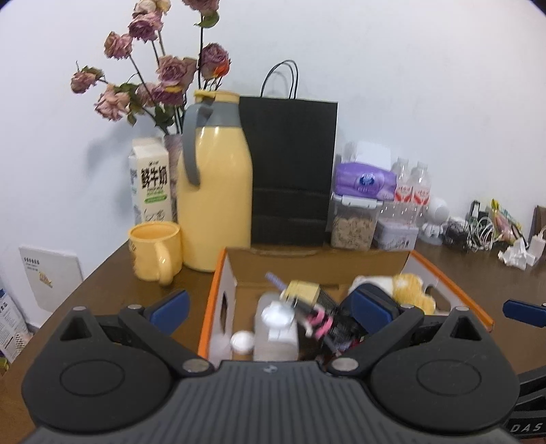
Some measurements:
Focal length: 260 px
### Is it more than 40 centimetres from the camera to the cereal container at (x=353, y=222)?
Yep

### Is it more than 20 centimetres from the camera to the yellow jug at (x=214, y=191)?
Yep

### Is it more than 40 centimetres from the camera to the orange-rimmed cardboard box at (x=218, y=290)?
Nope

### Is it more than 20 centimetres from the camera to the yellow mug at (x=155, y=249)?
Yep

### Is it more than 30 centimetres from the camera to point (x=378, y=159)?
Yep

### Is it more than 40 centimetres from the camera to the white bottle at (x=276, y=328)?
Nope

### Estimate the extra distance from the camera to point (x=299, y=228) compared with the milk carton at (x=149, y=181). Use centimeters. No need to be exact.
10 centimetres

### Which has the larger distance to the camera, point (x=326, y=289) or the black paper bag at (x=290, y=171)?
The black paper bag at (x=290, y=171)

